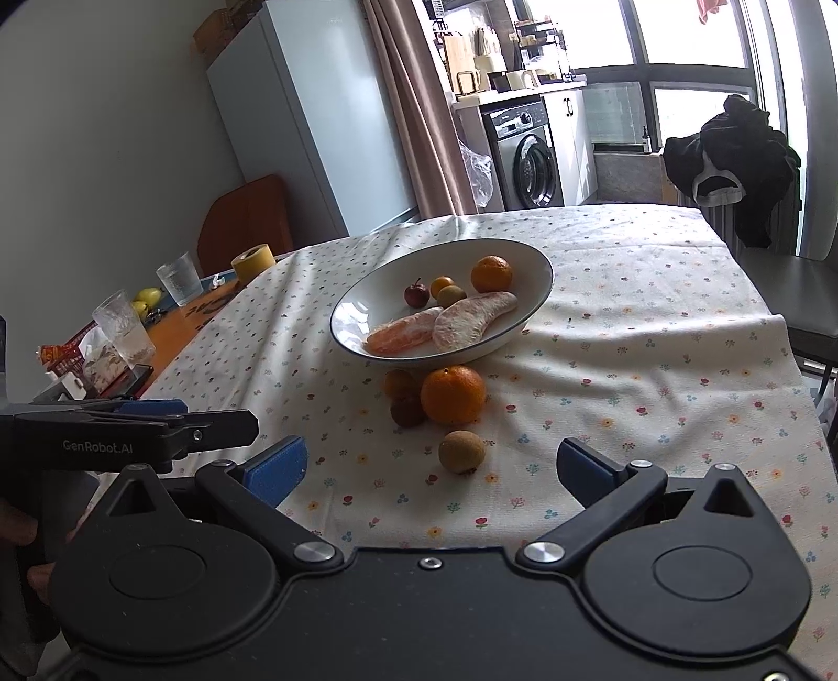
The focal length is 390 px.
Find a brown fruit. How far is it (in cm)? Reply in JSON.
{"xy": [461, 452], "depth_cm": 22.1}
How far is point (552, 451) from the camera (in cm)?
22.1
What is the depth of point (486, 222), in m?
0.563
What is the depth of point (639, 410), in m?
0.223
